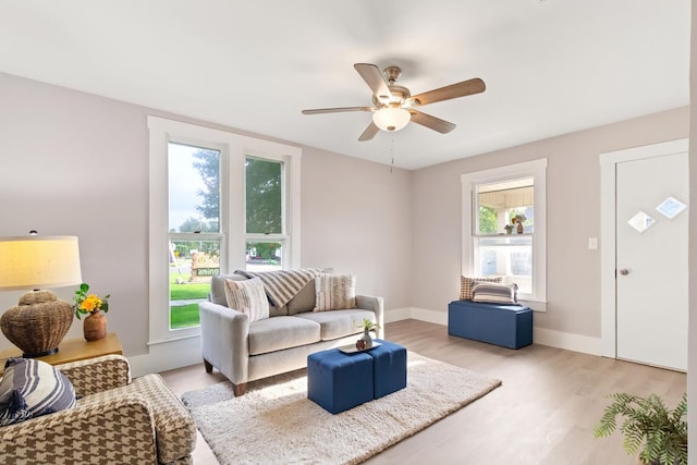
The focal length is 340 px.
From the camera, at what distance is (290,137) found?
4.08 metres

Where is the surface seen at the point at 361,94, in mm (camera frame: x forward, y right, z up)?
(2926, 109, 1206)

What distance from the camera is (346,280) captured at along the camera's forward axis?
3764mm

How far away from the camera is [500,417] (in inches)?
92.0

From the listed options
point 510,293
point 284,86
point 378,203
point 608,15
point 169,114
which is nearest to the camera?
point 608,15

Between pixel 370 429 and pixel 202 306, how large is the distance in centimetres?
189

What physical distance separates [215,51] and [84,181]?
1.69m

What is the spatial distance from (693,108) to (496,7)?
147 cm

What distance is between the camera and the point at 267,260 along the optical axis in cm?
412

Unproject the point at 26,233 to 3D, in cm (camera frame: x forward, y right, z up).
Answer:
(265, -255, -1)

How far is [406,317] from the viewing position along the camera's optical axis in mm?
5547

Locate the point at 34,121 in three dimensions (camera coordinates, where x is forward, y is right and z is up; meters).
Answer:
(2.69, -2.52, 0.89)

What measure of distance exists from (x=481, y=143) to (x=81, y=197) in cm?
430

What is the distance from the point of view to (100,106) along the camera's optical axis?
2.97 meters

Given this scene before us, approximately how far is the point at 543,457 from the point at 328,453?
122 cm

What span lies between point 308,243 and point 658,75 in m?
3.69

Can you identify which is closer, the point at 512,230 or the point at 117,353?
the point at 117,353

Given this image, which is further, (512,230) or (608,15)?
(512,230)

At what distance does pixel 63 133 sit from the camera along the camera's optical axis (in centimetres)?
280

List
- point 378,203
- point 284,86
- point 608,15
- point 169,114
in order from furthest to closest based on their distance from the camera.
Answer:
point 378,203
point 169,114
point 284,86
point 608,15

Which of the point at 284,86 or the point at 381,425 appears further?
the point at 284,86

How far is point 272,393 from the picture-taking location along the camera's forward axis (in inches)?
106

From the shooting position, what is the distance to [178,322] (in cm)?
345
